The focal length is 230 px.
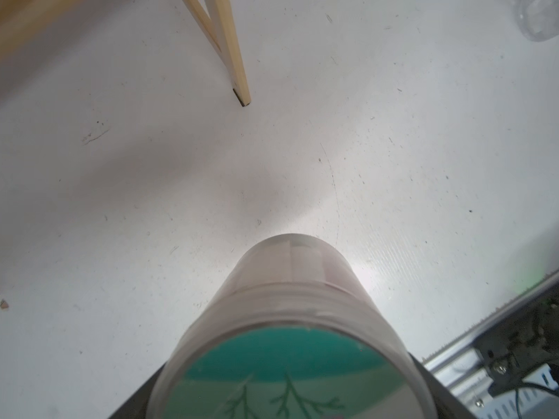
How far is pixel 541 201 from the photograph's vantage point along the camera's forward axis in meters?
0.281

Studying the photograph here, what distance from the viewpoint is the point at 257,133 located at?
0.258m

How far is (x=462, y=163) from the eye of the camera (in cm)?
27.5

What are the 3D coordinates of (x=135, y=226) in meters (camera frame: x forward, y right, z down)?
(0.251, -0.155, 0.018)

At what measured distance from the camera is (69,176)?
0.247 m

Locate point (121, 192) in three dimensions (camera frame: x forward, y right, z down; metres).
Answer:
(0.250, -0.167, -0.016)

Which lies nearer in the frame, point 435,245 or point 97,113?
point 97,113

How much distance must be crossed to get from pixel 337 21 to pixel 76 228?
0.346 meters

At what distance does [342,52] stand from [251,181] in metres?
0.163

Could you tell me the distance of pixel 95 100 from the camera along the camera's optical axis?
24.8 centimetres

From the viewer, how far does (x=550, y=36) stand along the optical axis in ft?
0.896

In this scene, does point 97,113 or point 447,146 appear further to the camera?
point 447,146

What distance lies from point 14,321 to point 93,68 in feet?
0.863

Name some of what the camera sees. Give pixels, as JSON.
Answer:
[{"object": "seed container", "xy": [291, 319]}]

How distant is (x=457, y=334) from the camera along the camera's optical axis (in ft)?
0.915

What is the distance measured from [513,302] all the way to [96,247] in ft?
1.604

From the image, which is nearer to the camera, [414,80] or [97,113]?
[97,113]

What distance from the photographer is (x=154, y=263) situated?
0.253 metres
